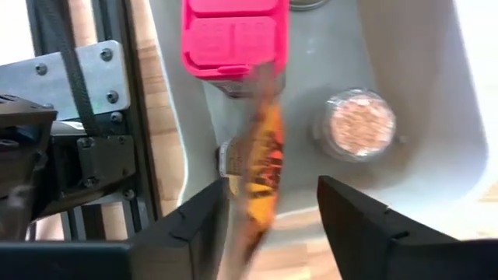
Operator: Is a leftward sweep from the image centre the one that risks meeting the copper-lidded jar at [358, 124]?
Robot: no
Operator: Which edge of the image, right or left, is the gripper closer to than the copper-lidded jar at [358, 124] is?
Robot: left
